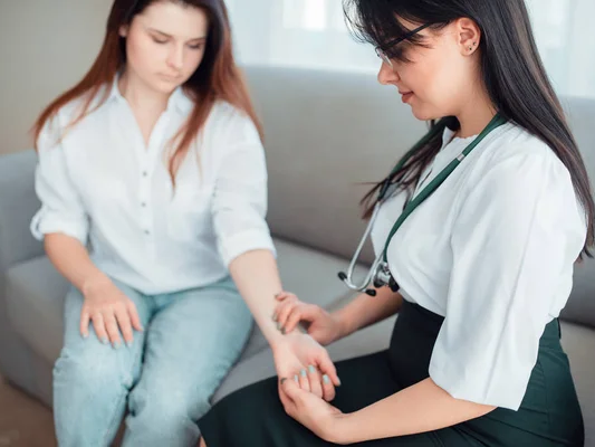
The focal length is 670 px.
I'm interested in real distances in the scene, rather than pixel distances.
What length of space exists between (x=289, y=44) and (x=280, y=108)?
20.4 inches

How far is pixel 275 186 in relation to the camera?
73.2 inches

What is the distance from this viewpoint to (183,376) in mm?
1200

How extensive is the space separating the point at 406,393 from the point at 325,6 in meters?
1.57

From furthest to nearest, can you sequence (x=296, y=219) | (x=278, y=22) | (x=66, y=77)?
(x=66, y=77) > (x=278, y=22) > (x=296, y=219)

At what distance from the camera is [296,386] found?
1015 mm

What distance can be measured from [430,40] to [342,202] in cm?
90

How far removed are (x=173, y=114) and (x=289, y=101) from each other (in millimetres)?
499

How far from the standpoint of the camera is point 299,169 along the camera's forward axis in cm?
180

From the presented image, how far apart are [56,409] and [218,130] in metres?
0.64

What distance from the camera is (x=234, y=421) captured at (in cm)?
102

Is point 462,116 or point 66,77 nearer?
point 462,116

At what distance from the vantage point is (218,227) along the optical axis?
1368mm

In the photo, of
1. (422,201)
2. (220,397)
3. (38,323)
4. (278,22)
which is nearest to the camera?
(422,201)

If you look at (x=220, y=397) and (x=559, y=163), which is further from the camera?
(x=220, y=397)

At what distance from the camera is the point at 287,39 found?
90.3 inches

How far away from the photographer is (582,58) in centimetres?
169

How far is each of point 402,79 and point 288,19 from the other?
4.72 feet

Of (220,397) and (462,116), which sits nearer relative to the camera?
(462,116)

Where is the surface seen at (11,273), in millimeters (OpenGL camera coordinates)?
(-711, -124, -1662)

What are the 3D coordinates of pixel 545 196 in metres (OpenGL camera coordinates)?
(0.29, 0.03, -0.78)

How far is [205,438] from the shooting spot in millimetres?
1031

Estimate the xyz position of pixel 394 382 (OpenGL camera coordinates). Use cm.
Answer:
(16, -26, -109)
